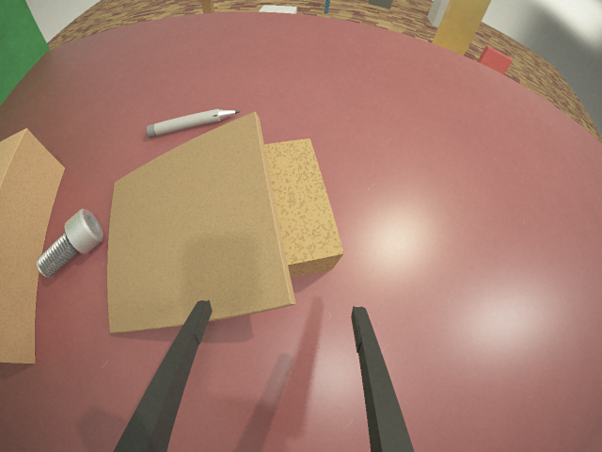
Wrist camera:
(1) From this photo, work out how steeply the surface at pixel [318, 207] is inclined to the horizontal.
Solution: 0°.
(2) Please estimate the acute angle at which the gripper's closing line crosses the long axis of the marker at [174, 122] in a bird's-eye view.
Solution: 14°.
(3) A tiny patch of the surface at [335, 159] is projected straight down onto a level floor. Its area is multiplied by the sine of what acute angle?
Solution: 90°.
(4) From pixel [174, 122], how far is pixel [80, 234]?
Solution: 12.7 centimetres.
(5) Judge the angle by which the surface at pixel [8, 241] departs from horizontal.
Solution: 90°.
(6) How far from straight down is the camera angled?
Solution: 23°.
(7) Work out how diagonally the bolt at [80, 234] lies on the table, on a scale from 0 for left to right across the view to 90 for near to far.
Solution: 38°.
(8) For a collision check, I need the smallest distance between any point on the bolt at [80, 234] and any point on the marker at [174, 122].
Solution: 8.8 centimetres.
